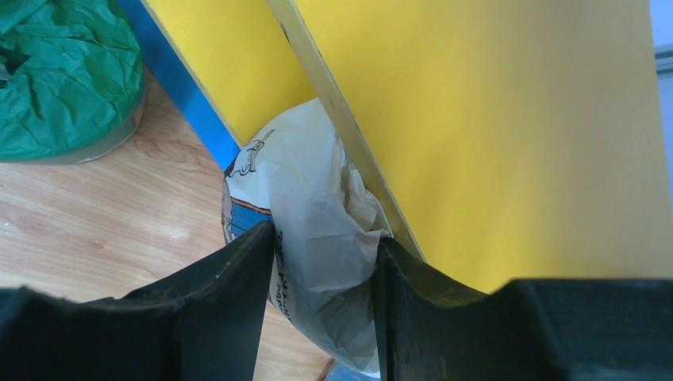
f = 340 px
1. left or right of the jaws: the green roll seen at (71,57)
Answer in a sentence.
In this image, the green roll seen at (71,57) sits on the gripper's left.
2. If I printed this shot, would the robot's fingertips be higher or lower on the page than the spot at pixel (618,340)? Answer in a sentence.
In the shot, the robot's fingertips appear higher than the spot at pixel (618,340).
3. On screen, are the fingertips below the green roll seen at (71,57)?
Yes.
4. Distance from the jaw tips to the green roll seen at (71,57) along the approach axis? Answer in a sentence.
Along the gripper's pointing direction, the green roll seen at (71,57) lies ahead of the fingertips by 85 millimetres.
